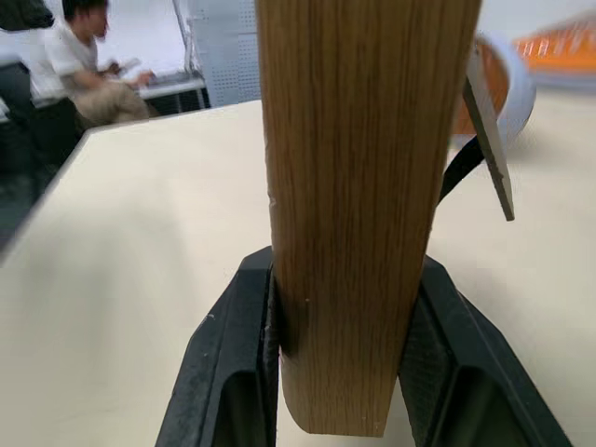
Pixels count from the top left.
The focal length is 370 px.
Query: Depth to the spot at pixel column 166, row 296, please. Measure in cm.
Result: 21.3 centimetres
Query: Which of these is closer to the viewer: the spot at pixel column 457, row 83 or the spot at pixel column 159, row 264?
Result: The spot at pixel column 457, row 83
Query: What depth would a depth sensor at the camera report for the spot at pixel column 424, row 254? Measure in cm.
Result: 6.5 centimetres
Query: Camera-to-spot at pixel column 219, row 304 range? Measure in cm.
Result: 6.9 centimetres
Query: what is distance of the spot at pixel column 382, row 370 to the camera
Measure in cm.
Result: 8.0 centimetres
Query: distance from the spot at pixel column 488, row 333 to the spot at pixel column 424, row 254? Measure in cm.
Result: 1.7 centimetres
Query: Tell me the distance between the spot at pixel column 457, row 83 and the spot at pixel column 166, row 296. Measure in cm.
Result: 19.7 centimetres
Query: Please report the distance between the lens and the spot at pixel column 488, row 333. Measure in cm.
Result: 6.2 centimetres
